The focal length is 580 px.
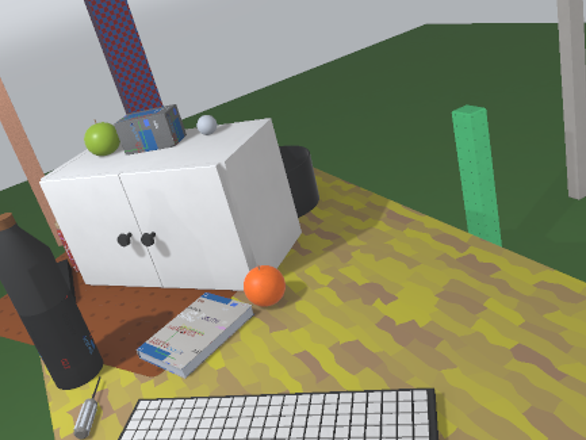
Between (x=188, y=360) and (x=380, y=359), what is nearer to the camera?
(x=380, y=359)

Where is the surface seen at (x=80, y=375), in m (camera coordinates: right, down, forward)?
(-0.355, 0.261, 0.953)

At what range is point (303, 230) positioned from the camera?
49.86 inches

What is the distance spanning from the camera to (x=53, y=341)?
915 mm

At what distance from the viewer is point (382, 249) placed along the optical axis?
3.683 feet

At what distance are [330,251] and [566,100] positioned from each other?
1794 mm

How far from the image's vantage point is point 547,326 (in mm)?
843

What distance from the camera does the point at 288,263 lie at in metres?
1.159

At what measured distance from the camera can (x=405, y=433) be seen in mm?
711

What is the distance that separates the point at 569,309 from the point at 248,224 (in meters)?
0.519

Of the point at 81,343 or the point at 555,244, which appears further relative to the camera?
the point at 555,244

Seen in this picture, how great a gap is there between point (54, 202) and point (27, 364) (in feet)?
5.463

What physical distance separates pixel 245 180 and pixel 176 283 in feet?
0.899

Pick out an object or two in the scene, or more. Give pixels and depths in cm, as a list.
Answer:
- bottle (45, 306): 89.1 cm
- screwdriver (85, 416): 85.8 cm
- box (150, 130): 113.5 cm
- book (195, 333): 98.5 cm

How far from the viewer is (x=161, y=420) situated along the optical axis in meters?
0.821

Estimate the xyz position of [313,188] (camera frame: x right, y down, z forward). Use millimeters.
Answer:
(46, -72, 1348)

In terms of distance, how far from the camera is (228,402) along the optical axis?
2.701 feet

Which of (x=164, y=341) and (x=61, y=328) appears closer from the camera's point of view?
(x=61, y=328)
